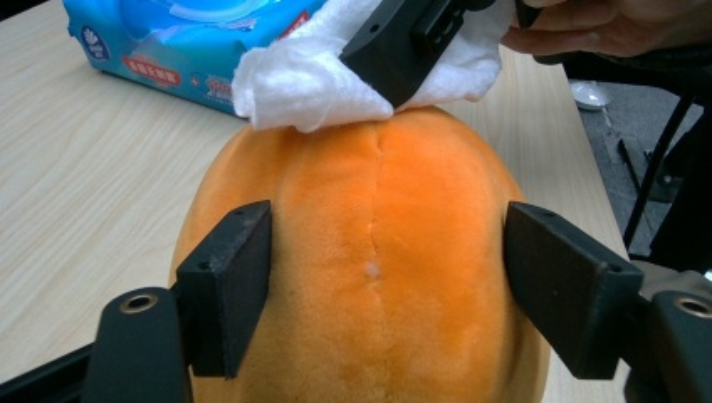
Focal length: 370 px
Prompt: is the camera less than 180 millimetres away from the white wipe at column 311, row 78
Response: Yes

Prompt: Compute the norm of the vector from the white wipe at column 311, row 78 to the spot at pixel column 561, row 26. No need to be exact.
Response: 127 millimetres

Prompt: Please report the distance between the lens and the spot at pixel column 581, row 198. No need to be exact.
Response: 221 millimetres

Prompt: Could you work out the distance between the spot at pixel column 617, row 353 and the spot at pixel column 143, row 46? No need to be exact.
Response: 315 millimetres

